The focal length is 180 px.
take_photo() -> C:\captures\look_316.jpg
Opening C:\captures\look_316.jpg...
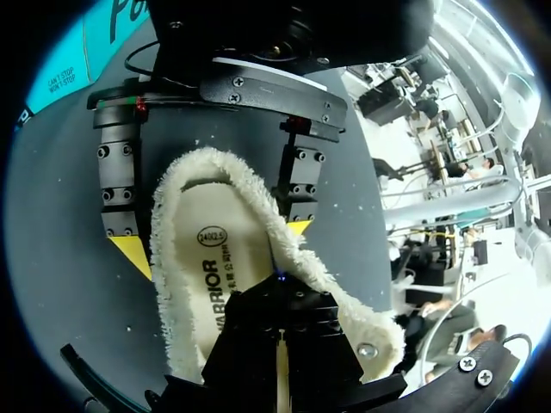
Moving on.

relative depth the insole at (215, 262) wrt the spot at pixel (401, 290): -1.41 metres
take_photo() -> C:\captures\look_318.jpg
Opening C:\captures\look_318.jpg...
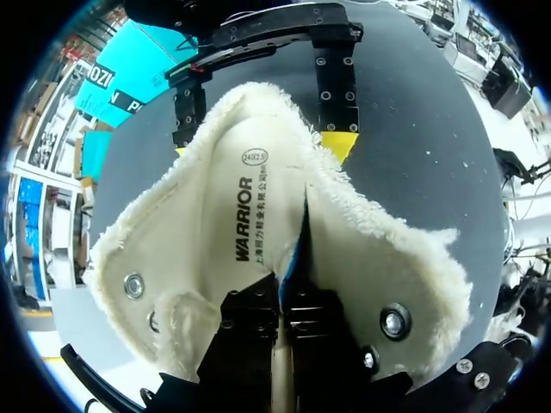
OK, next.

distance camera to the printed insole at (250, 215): 0.11 metres
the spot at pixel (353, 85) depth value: 0.07 metres
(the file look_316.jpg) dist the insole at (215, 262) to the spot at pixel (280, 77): 0.10 metres
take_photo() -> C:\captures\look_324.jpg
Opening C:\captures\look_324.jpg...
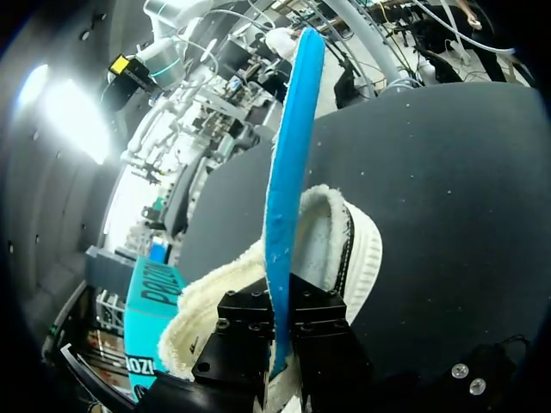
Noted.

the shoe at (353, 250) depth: 0.10 metres
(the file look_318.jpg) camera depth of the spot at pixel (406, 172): 0.11 metres
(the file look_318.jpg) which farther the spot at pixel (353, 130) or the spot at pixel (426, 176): the spot at pixel (426, 176)
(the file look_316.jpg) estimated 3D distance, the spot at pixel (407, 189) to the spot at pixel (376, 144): 0.61 metres
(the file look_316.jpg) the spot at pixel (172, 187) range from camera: 0.08 metres
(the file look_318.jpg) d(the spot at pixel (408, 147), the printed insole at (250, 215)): 0.13 metres
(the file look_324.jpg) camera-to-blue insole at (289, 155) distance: 0.07 metres
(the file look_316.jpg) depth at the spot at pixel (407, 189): 1.71 metres
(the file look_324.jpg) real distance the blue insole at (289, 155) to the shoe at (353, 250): 0.07 metres
